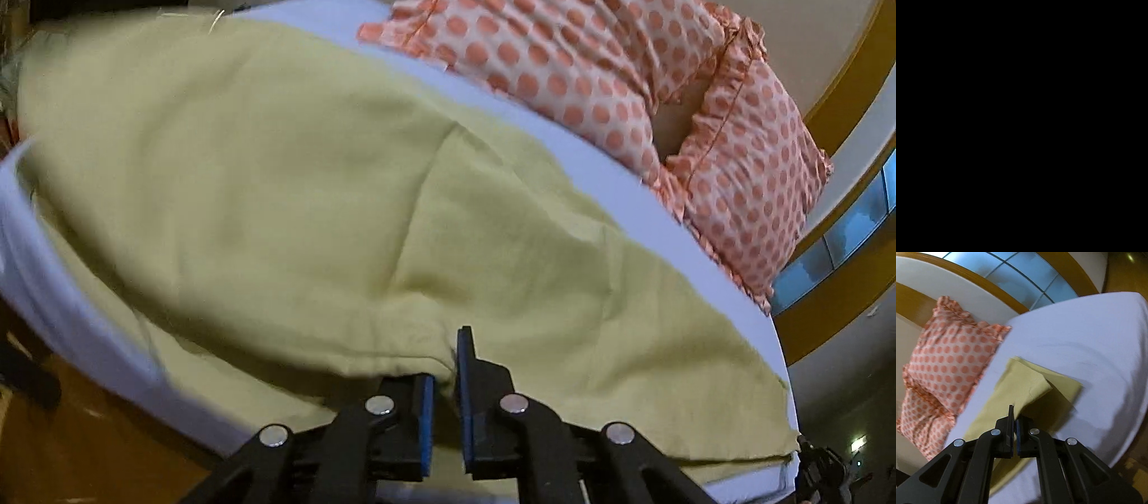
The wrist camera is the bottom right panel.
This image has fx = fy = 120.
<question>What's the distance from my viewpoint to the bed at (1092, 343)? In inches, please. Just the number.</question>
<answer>4.6</answer>
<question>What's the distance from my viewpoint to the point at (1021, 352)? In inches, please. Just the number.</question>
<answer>9.9</answer>
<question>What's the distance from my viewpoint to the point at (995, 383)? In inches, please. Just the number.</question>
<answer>10.8</answer>
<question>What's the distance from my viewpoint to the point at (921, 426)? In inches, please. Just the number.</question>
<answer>17.9</answer>
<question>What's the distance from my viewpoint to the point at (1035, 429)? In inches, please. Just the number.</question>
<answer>3.2</answer>
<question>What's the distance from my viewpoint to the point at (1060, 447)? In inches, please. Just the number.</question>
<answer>2.7</answer>
